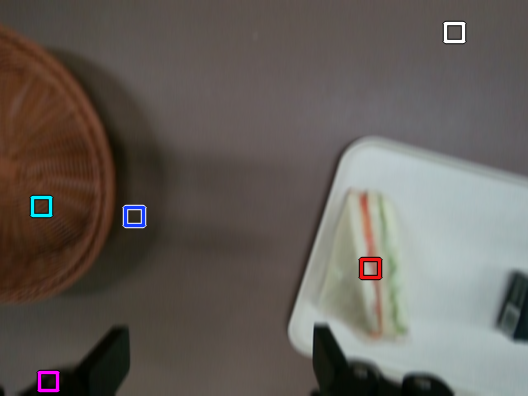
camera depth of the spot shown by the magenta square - 95 mm
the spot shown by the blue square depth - 381 mm
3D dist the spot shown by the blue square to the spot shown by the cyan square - 108 mm
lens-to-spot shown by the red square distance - 312 mm
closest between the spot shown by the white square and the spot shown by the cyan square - the spot shown by the white square
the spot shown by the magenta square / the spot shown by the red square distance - 274 mm
